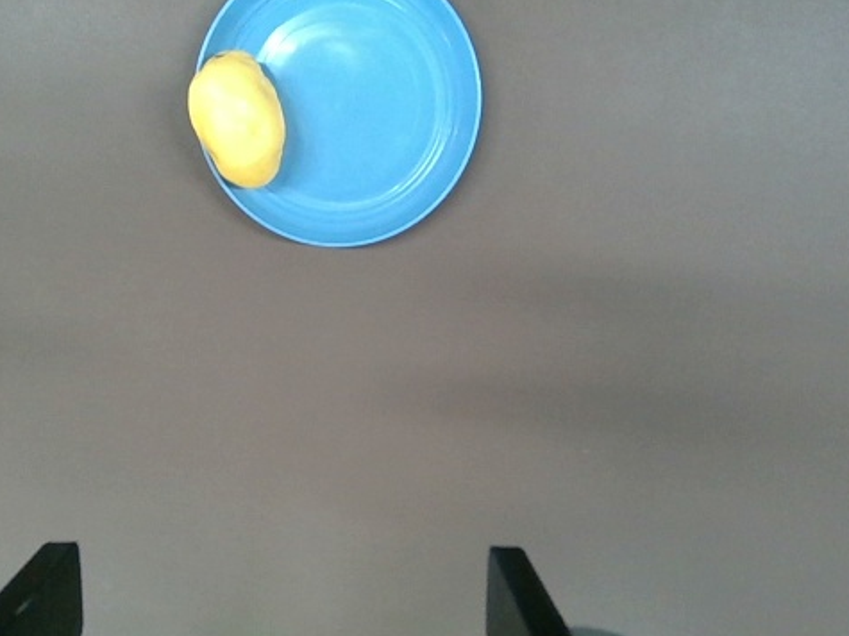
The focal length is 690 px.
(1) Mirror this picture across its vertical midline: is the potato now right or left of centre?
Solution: right
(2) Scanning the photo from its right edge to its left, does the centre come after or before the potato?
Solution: before
